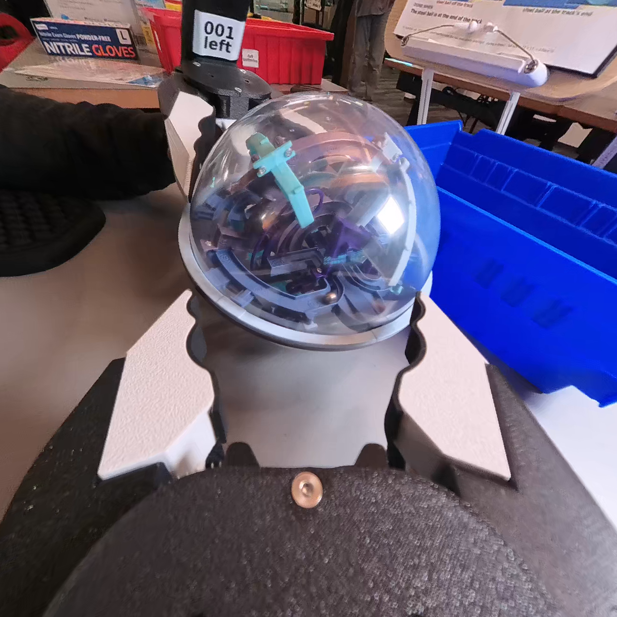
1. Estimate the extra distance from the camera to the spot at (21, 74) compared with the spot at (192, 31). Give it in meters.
Estimated 0.316 metres.
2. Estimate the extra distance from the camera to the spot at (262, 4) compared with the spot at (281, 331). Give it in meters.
Estimated 4.133 metres.
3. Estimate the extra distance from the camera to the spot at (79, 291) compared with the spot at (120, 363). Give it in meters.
Estimated 0.150 metres.
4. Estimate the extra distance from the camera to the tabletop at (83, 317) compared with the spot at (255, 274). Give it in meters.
Estimated 0.090 metres.
